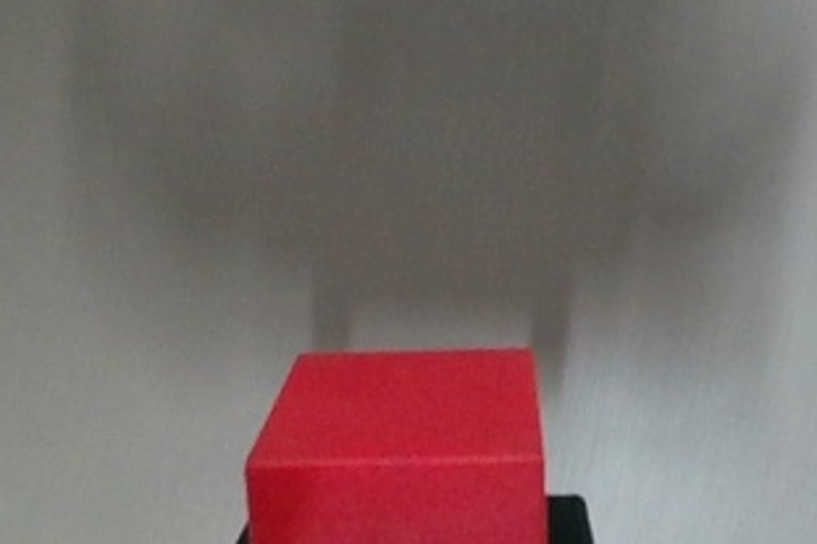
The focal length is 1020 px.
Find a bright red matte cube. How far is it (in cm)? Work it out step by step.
Position in the image: (395, 466)
Endpoints: (251, 537), (545, 532)
Span in pixels = √((545 − 251)² + (537 − 532)²) = 294 px
Real span ≈ 3.7 cm
Distance = focal length × real span / span in pixels = 1020 × 3.7 / 294 = 12.8 cm
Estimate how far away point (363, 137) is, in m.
0.194
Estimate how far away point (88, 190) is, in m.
0.198
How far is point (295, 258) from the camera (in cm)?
19.7
